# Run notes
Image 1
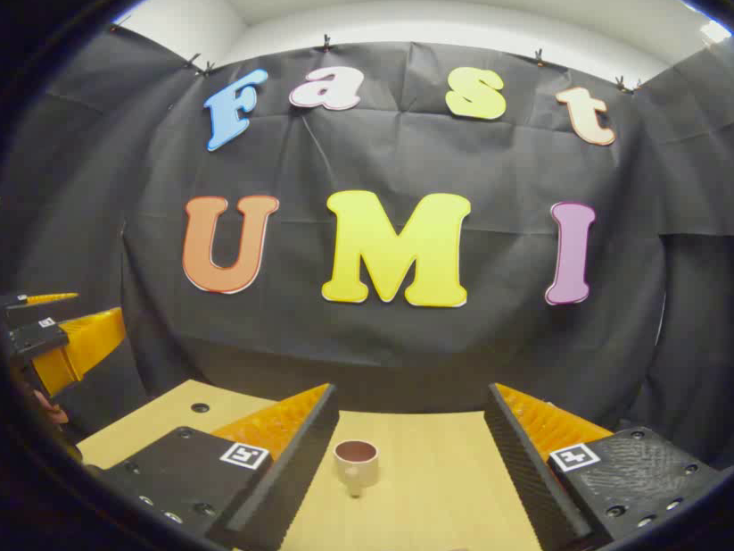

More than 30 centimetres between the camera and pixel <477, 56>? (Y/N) Y
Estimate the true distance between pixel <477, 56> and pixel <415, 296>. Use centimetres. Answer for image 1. About 101.1 centimetres, straight-line.
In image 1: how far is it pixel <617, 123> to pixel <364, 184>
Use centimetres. Approximately 100.2 centimetres.
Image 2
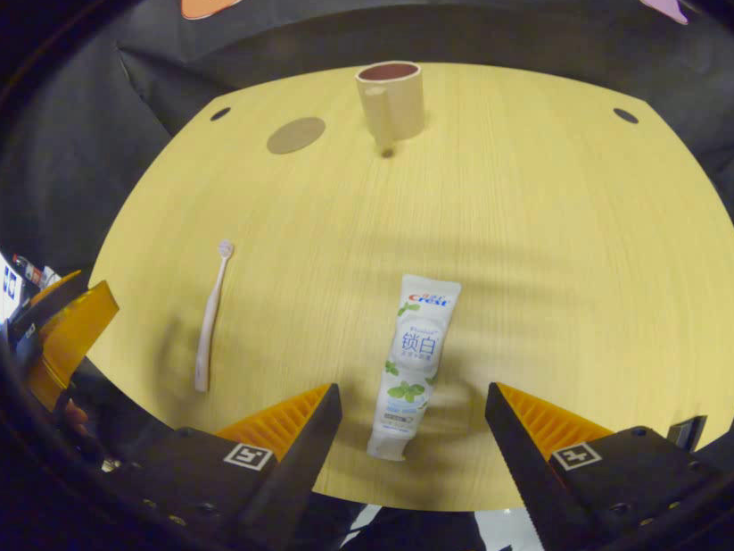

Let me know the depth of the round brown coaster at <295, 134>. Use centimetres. The round brown coaster at <295, 134> sits about 36.6 centimetres away.
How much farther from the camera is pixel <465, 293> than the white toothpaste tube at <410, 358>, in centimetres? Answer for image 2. Looks like 3.1 centimetres.
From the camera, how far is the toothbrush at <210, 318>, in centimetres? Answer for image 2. I'd estimate 25.5 centimetres.
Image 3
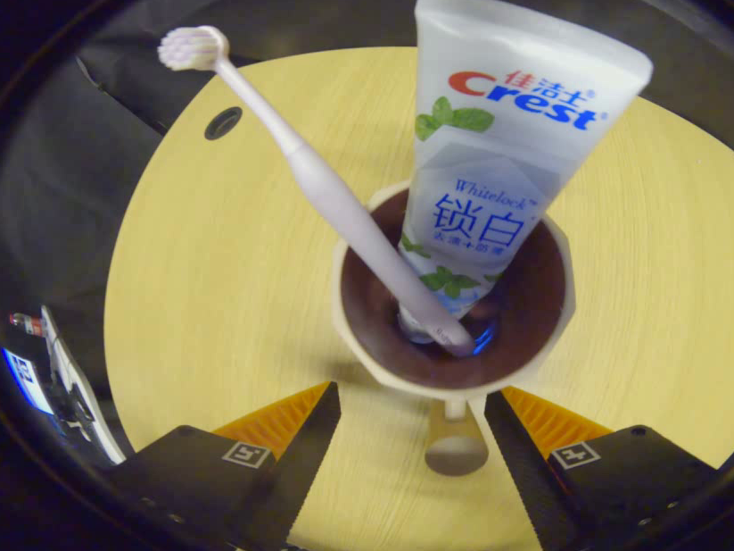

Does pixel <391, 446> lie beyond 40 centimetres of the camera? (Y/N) N
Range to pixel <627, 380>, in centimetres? The camera is 17.8 centimetres from pixel <627, 380>.
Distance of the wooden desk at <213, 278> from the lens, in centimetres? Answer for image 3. Its depth is about 28.3 centimetres.
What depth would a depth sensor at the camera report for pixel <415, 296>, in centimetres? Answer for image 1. Estimated at 67.8 centimetres.
